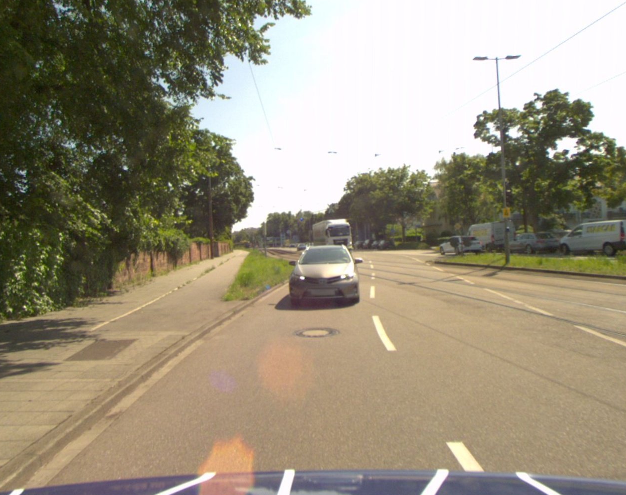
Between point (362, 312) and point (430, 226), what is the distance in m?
68.4

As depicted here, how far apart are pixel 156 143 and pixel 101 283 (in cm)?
814

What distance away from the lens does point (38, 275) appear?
9715 millimetres

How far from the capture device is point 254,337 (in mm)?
8031

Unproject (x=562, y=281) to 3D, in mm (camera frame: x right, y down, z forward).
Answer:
(8072, 1091, 15219)

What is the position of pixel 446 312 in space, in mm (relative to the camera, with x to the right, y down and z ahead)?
(2922, 1438, 10254)

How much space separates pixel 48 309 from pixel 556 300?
1241 centimetres

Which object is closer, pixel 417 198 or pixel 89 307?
pixel 89 307

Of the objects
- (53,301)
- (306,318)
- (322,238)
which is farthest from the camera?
(322,238)

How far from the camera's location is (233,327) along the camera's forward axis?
354 inches

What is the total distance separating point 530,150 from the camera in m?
34.1

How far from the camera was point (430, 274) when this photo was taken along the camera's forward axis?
19.2 meters

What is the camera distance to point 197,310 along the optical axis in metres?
11.3

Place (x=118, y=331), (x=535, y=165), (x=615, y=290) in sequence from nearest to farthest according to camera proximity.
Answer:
1. (x=118, y=331)
2. (x=615, y=290)
3. (x=535, y=165)

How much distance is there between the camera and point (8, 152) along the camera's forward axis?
1036cm

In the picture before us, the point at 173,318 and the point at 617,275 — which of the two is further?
the point at 617,275

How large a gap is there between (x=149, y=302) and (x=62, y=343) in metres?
5.26

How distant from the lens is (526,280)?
15904 millimetres

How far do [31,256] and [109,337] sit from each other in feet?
11.8

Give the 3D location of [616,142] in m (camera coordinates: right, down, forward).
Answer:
(21.60, -7.53, 33.57)

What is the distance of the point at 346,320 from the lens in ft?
30.8

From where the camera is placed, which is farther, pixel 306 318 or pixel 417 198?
pixel 417 198

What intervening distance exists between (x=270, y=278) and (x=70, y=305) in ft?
28.1
